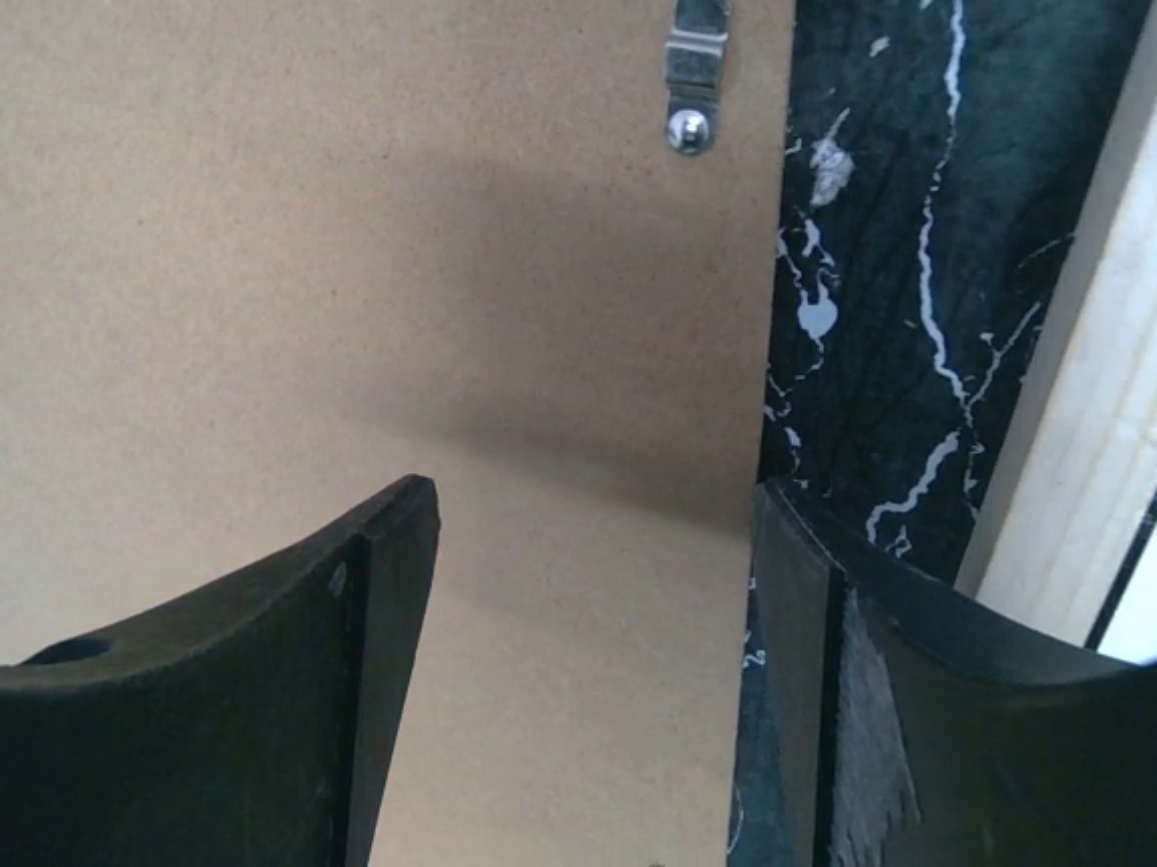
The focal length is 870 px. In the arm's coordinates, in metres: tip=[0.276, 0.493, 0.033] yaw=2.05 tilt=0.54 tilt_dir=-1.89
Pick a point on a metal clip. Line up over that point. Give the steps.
Metal clip: at (700, 5)
Spot straight below the gripper: (617, 459)
Offset right in the picture ≈ 0.013 m
Offset up in the picture ≈ 0.077 m
Picture right, in the arm's axes = (cos(yaw), sin(yaw)) = (cos(2.05), sin(2.05)) = (-0.461, 0.887)
Picture up, in the arm's axes = (-sin(yaw), cos(yaw)) = (-0.887, -0.461)
Move = offset right × picture right + offset up × picture up = 0.013 × (-0.461, 0.887) + 0.077 × (-0.887, -0.461) = (-0.074, -0.024) m
Target = tip + move = (0.276, 0.493) + (-0.074, -0.024) = (0.202, 0.469) m
Distance to move = √((-0.074)² + (-0.024)²) = 0.078 m
Lined up already (within 0.02 m)? 0.078 ≥ 0.02, so no
